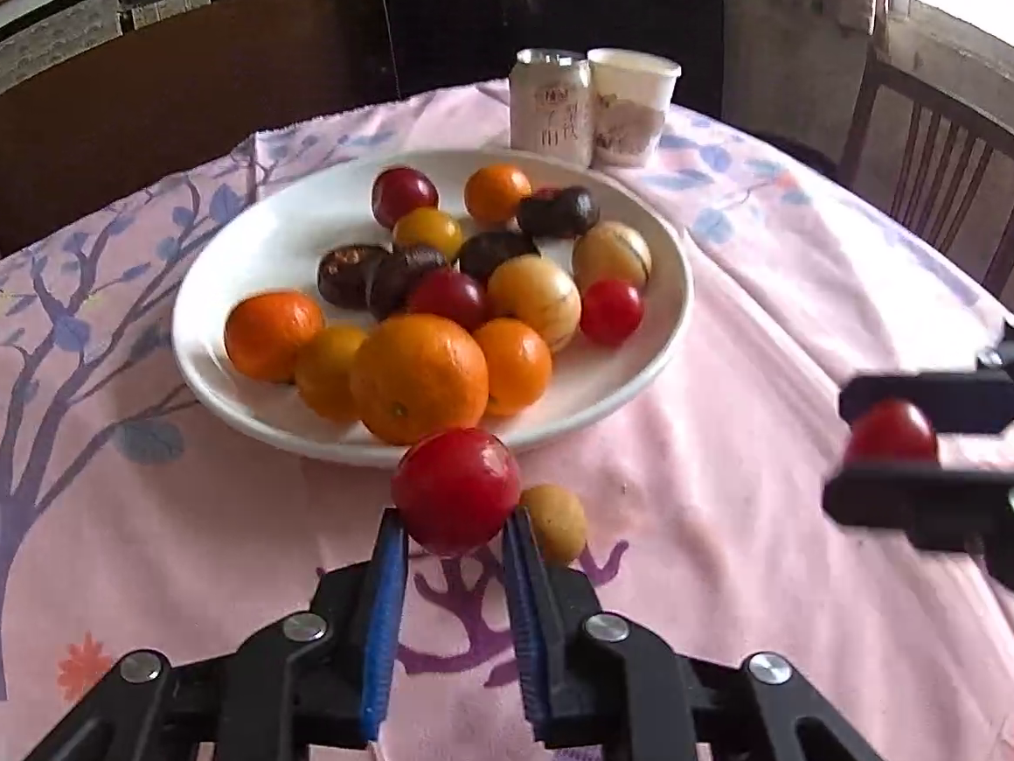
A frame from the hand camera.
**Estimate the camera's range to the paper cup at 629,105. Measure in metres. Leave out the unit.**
0.341

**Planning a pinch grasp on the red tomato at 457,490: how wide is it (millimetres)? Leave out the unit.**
28

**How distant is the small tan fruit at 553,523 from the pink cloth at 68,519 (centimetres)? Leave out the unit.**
20.8

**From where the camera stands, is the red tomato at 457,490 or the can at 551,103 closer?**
red tomato

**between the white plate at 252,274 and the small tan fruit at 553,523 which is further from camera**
white plate

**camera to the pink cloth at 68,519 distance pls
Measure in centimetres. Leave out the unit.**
19.3

